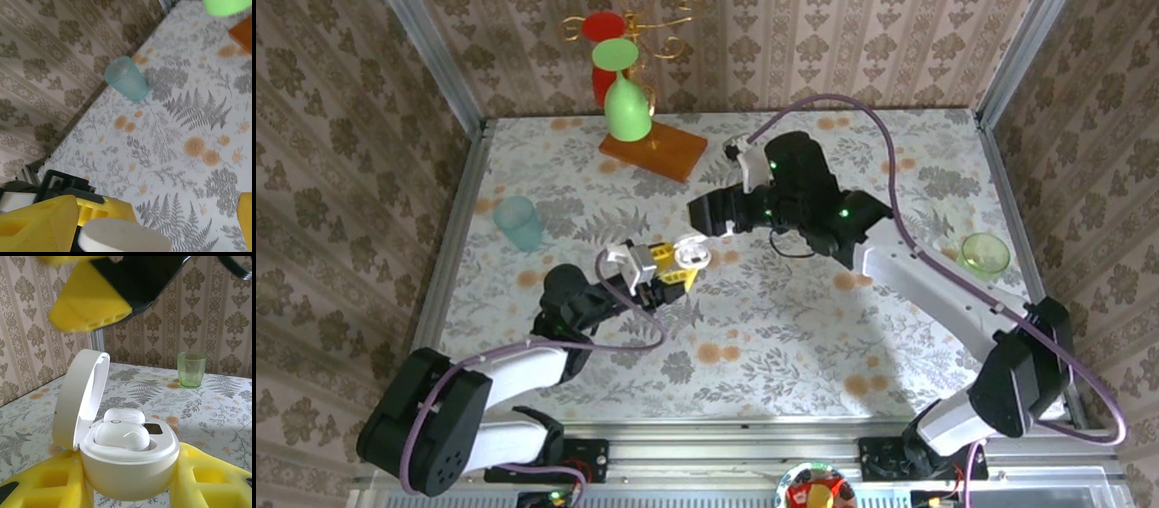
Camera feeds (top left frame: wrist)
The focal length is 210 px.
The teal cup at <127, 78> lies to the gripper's left.
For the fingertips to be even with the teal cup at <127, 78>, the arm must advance 387 millimetres.
